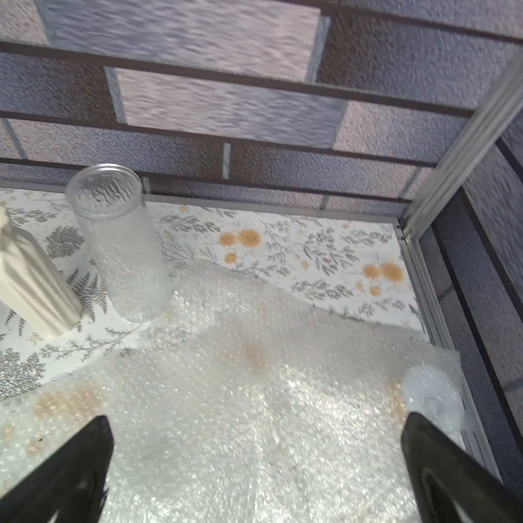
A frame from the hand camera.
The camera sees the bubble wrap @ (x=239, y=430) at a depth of 36 cm.
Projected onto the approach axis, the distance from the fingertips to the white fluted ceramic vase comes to 19 cm.
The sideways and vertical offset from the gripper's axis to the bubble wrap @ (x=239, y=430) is 2 cm left and 25 cm down.
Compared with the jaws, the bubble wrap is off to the left.
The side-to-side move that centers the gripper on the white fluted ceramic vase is 24 cm left.
